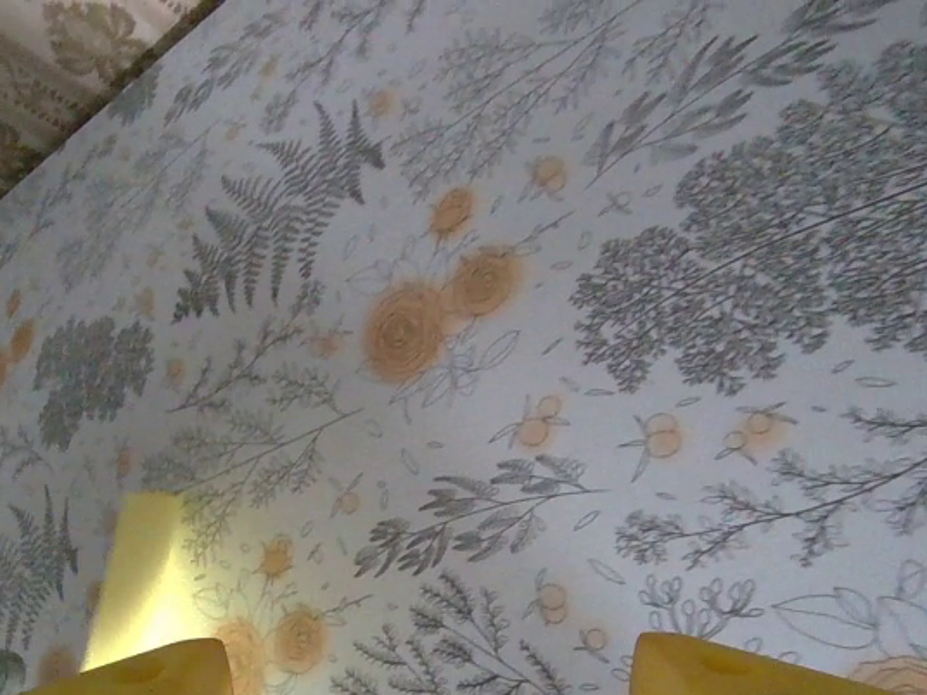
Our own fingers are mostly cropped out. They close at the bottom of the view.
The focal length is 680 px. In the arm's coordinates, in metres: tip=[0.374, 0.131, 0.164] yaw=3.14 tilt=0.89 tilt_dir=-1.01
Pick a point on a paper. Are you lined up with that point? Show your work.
Paper: at (142, 571)
Going straight down, the gripper lands at: (688, 630)
Offset right in the picture ≈ -0.276 m
Offset up in the picture ≈ 0.030 m
Picture right, in the arm's axes = (cos(yaw), sin(yaw)) = (cos(3.14), sin(3.14)) = (-1.000, 0.002)
Picture up, in the arm's axes = (-sin(yaw), cos(yaw)) = (-0.002, -1.000)
Move = offset right · picture right + offset up · picture up = -0.276 · (-1.000, 0.002) + 0.030 · (-0.002, -1.000) = (0.276, -0.031) m
Target = tip + move = (0.374, 0.131) + (0.276, -0.031) = (0.650, 0.100) m
Length of the move = √(0.276² + (-0.031)²) = 0.278 m
Lined up (within 0.02 m)? 0.278 ≥ 0.02, so no
